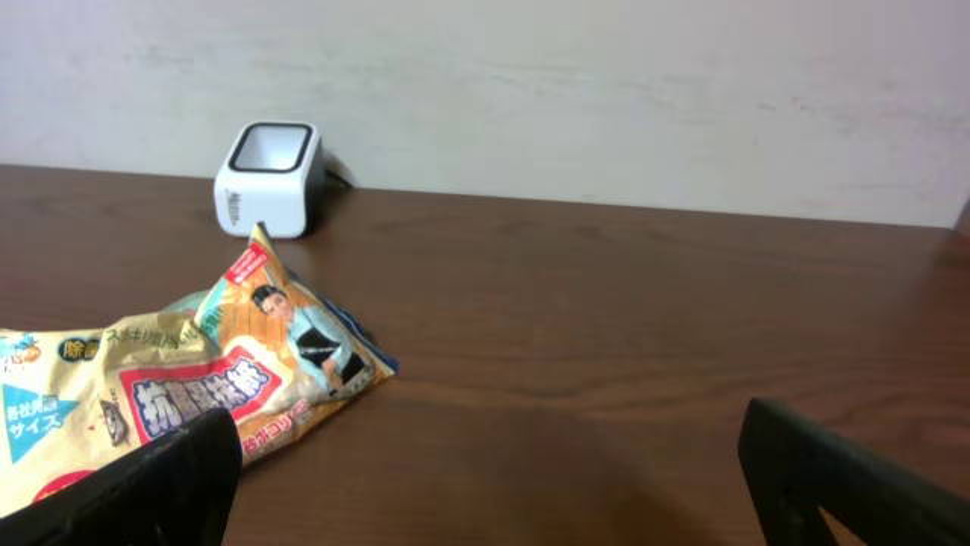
[INFO] forward distance from the gripper tips along the approach axis to the snack bag at (x=270, y=357): 162 mm
[INFO] the snack bag at (x=270, y=357) sideways correction: left: 121 mm
[INFO] the small white box at (x=267, y=190) forward distance from tips along the approach axis: 379 mm
[INFO] the small white box at (x=267, y=190) lateral position vs fingertips: left: 204 mm
